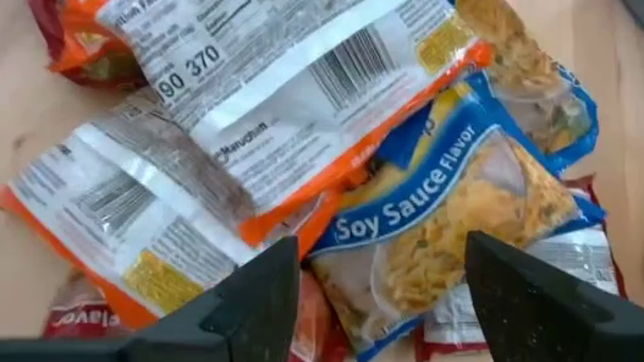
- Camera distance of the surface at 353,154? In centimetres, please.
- 15.5cm.
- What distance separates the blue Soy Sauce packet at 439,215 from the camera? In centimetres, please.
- 17.6cm.
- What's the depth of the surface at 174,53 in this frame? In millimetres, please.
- 148mm.
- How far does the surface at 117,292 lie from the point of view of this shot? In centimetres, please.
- 15.8cm.
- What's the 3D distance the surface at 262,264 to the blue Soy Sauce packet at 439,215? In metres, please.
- 0.111m.
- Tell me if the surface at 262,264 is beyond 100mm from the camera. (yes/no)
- No.
